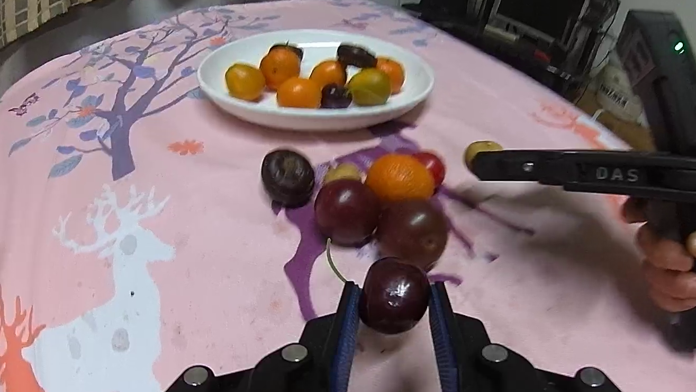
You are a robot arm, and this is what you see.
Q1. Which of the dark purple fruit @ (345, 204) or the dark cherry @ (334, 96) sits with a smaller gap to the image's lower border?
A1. the dark purple fruit

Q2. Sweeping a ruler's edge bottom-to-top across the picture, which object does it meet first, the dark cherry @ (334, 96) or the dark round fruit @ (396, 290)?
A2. the dark round fruit

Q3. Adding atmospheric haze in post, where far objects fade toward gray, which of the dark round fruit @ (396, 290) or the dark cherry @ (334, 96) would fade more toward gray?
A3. the dark cherry

